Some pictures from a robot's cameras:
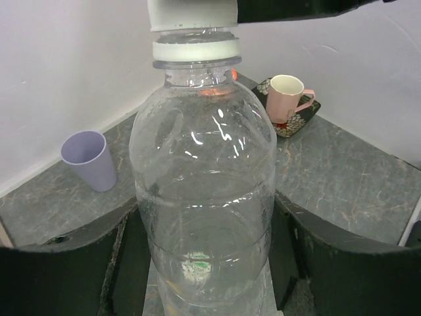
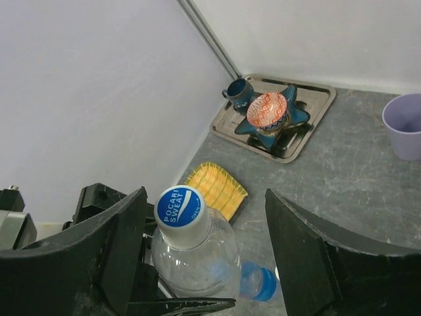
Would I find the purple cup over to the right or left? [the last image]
Right.
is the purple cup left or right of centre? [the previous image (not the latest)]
Left.
